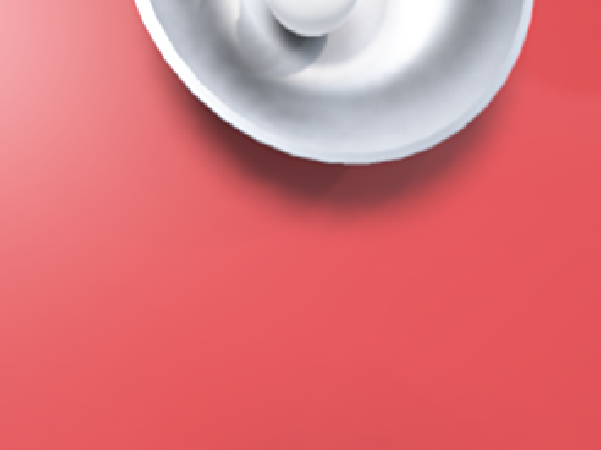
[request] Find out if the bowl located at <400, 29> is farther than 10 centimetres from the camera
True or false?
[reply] true
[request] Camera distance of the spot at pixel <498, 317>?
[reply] 23.9 centimetres
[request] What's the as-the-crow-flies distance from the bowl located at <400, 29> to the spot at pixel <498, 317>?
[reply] 10.5 centimetres
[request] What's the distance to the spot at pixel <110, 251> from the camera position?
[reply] 20.6 centimetres
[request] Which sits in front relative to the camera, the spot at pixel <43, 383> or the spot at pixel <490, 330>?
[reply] the spot at pixel <43, 383>
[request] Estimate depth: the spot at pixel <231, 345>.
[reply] 21.4 centimetres
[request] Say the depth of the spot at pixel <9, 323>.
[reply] 19.7 centimetres
